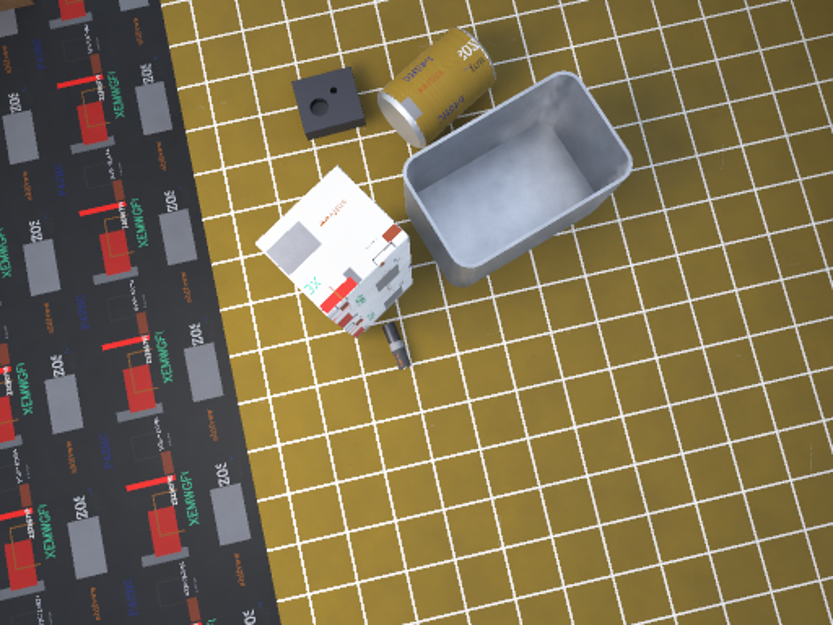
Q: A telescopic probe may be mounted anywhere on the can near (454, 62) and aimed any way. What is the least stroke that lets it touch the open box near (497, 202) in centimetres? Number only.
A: 2.8
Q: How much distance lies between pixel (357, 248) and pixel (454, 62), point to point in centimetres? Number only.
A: 28.2
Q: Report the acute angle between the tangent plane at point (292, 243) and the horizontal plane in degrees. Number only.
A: 0
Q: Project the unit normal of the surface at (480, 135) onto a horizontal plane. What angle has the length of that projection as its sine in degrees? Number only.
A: 90
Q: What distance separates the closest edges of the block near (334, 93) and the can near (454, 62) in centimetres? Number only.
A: 1.9
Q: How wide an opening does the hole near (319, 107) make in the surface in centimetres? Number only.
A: 2.1
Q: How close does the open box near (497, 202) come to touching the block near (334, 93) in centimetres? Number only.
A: 9.4
